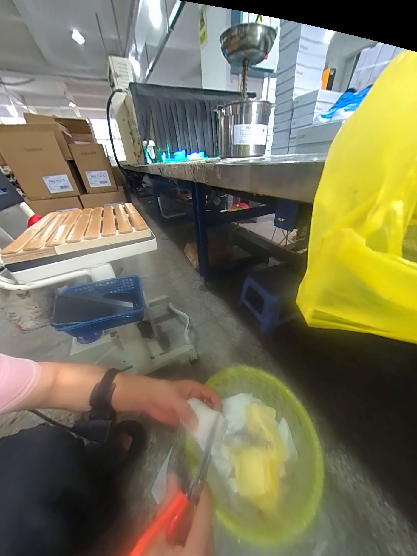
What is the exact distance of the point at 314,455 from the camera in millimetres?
337

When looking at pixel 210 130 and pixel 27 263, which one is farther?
pixel 210 130

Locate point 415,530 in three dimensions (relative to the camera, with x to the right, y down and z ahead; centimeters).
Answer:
(47.5, 58.1, 40.7)

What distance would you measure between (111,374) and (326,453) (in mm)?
650

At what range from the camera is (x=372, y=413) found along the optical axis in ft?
1.957

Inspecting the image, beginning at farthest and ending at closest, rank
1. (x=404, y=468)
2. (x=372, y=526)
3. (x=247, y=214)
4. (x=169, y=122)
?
(x=169, y=122) → (x=247, y=214) → (x=404, y=468) → (x=372, y=526)

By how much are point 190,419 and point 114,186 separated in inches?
96.92

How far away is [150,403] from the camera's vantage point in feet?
1.000

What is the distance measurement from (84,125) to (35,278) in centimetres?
254.1

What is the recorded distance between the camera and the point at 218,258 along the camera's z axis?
54.47 inches

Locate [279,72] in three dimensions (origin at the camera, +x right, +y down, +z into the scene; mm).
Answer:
(595, -1716, 1473)

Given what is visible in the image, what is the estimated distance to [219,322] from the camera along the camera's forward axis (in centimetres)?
95.1

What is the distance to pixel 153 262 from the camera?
156.3 cm

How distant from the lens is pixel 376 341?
0.705m

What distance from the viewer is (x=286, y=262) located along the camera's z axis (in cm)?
103.1

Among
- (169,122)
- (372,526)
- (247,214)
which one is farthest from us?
(169,122)

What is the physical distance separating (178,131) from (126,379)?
1.658 meters

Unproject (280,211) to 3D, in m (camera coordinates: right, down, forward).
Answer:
(0.220, -0.203, 0.537)

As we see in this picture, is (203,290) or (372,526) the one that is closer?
(372,526)

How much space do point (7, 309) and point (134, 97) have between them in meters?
1.433

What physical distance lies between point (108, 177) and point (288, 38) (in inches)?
80.74

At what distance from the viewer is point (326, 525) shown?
31.1cm
